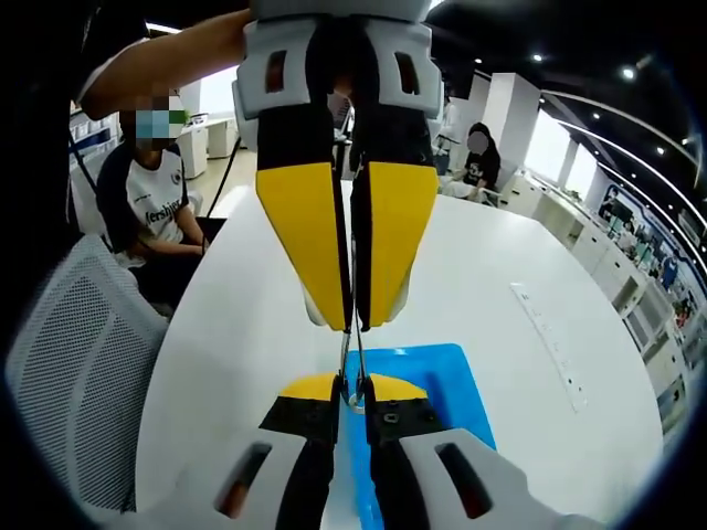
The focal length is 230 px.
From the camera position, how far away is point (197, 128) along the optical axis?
7.154ft

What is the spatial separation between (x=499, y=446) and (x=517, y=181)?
3.588 meters

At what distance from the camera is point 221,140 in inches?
117.46

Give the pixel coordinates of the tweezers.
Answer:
(352, 330)

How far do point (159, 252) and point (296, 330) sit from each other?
0.657 metres

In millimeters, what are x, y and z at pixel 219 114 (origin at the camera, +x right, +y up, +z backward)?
(-2579, 2942, -3119)

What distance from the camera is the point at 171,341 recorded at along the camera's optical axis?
207 mm

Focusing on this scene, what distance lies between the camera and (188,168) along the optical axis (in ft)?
7.714

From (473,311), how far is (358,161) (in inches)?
13.22

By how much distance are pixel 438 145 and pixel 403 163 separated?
7.521 ft

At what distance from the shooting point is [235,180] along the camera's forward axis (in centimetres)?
248.8

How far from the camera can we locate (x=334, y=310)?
0.212 feet

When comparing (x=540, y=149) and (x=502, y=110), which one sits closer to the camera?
(x=502, y=110)

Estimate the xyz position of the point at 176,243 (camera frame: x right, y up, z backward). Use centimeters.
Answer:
(-62.6, 9.2, -63.5)

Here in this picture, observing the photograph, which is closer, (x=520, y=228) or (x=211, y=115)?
(x=520, y=228)

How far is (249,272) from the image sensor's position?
323 mm

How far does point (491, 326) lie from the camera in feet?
1.023
